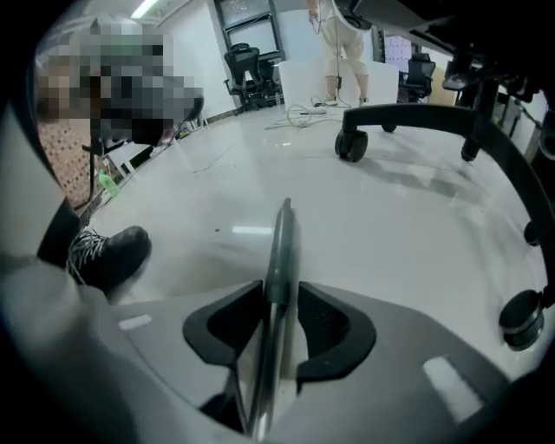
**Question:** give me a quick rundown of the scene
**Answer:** It's a low wide-angle view of an indoor room that looks like an office or lab, with a gripper in front holding a slim dark object. There's a shoe on the left, a wheeled chair base on the right, and a standing person and more office chairs in the back. Part of the upper left is pixelated.

**Question:** I want the one farther from the camera, the point at (296, 179) or the point at (257, 218).
**Answer:** point at (296, 179)

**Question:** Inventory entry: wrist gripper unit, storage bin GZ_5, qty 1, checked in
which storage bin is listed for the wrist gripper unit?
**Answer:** The wrist gripper unit is listed in storage bin GZ_5.

**Question:** distance camera the floor at pixel (400, 216)
Measure in centimeters. Roughly is fine.
**Answer:** 14

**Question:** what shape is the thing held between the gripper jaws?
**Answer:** It's long, thin and rod-like, narrowing to a tip at the far end.

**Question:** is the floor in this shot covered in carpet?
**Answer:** No, it's a smooth, shiny, pale floor.

**Question:** Looking at this photo, what's the depth of the spot at pixel (279, 248)? Measure in centimeters. Roughly is fine.
**Answer:** 12

